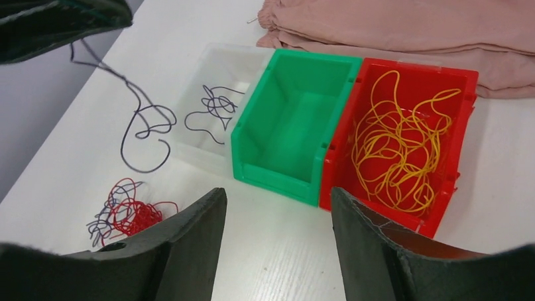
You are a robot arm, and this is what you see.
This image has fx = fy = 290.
The red plastic bin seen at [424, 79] — how far ahead of the fingertips along the approach axis? Tell me briefly.
Answer:
About 7.3 inches along the axis.
If the hand keeps moving straight where it points, how far until the fingertips are level with the pink cloth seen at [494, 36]? Answer in a sentence.
Answer:
I'd say 10.6 inches.
Which way should the end effector shift to line up with the red plastic bin, left or right? Tell me briefly.
Answer:
Going by the photo, right.
What's the sideways correction so the jaws line up with the pink cloth? Tell me briefly.
Answer:
Something like 10.8 inches right.
